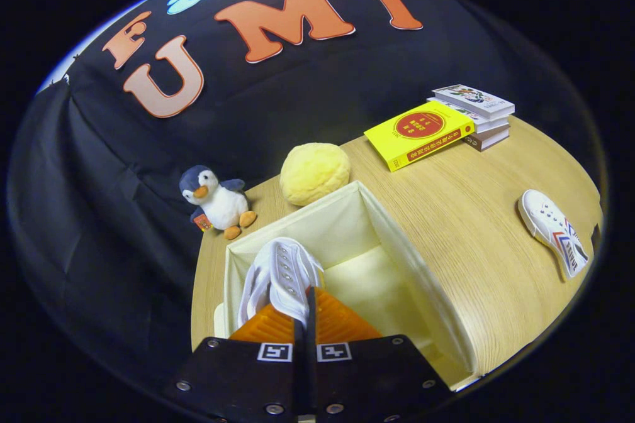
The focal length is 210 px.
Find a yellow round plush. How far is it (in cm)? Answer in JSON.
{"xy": [314, 173], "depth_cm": 39.6}
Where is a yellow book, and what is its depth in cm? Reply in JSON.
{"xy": [418, 134], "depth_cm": 40.3}
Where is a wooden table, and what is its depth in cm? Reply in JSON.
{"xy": [480, 222], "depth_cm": 25.1}
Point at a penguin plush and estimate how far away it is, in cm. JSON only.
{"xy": [216, 201], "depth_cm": 48.8}
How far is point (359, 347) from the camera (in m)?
0.061
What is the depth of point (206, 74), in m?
0.458
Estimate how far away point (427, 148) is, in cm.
38.5
